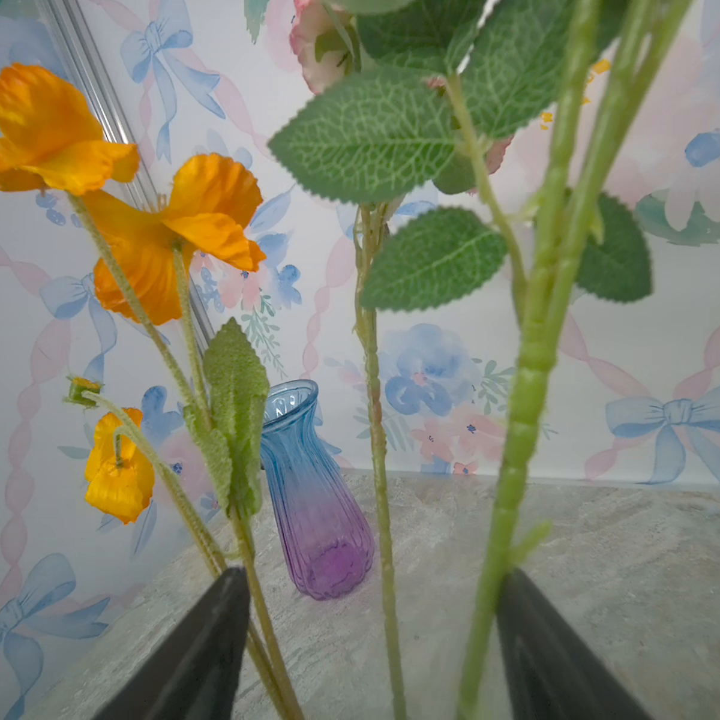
How much more must the gripper move forward for its fingers to be level with the vase at (324, 531), in centimeters?
about 26.3 cm
Which way is the vase at (324, 531) from the gripper, left or right?
left
